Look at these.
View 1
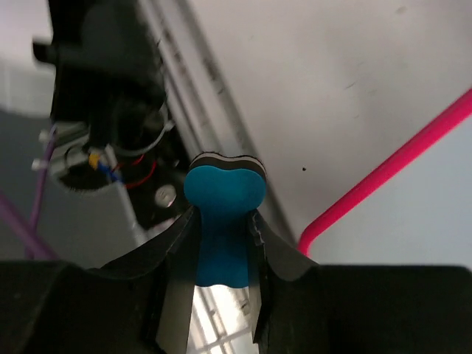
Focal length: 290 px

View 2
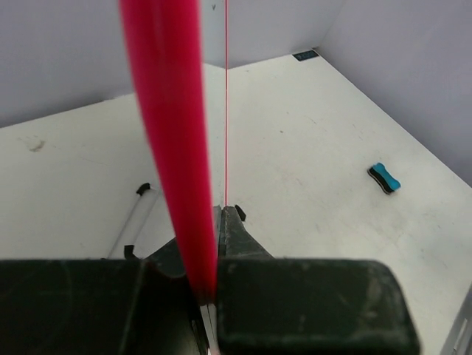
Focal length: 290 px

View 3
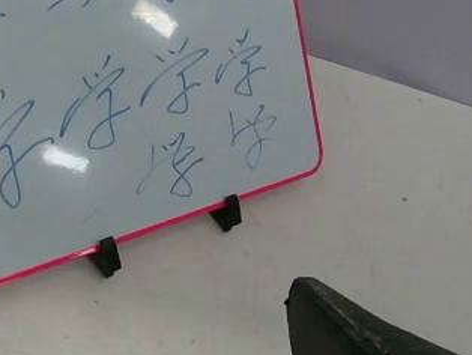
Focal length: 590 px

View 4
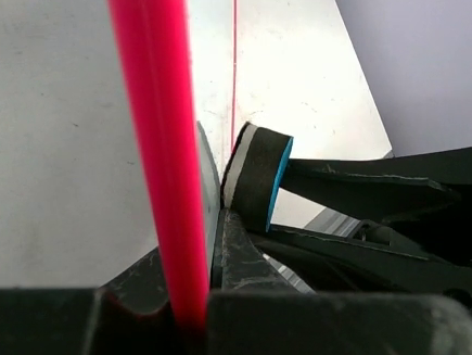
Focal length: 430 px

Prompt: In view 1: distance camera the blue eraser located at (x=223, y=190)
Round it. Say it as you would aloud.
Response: five inches

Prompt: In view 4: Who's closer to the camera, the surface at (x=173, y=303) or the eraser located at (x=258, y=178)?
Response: the surface at (x=173, y=303)

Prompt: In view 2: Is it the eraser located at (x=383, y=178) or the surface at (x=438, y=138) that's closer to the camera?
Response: the eraser located at (x=383, y=178)

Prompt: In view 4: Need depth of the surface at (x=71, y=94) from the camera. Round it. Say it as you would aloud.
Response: fourteen inches

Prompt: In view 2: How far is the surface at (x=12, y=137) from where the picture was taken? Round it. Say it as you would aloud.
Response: eighteen inches

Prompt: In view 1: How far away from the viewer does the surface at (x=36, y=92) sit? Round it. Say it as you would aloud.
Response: six inches

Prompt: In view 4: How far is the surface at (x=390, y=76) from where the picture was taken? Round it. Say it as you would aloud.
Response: thirty-two inches

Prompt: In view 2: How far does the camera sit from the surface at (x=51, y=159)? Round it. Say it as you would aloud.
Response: eighteen inches

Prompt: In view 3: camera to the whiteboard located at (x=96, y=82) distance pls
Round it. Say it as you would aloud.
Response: twenty inches

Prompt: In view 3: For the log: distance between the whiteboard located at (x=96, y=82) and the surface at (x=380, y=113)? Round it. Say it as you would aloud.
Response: eighteen inches

